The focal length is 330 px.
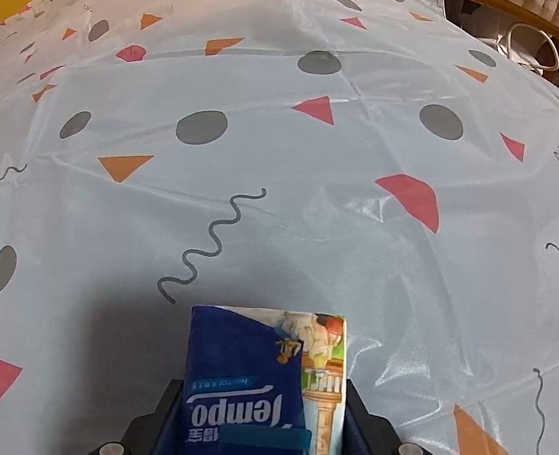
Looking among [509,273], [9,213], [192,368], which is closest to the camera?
[192,368]

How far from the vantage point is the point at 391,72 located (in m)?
0.22

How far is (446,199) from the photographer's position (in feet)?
0.53

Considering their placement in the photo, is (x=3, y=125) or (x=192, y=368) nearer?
(x=192, y=368)

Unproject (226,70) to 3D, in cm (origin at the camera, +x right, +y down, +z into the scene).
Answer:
(-3.6, -11.8, 22.3)

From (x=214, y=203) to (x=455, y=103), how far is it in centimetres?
18.9

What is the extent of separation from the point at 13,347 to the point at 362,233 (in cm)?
18.1

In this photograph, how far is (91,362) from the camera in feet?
0.38

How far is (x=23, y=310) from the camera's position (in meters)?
0.13

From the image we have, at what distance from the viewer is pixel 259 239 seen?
14.8 cm

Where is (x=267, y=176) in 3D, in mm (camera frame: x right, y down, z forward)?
(-6, -26, 168)

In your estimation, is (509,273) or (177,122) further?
(177,122)

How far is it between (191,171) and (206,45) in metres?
0.14

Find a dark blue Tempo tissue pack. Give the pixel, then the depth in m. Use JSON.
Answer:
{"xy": [261, 423], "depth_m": 0.081}

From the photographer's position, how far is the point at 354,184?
0.16 m

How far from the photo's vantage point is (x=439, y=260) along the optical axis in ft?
0.47

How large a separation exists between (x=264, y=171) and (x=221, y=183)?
0.02 metres

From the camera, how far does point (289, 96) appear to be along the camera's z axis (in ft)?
0.67
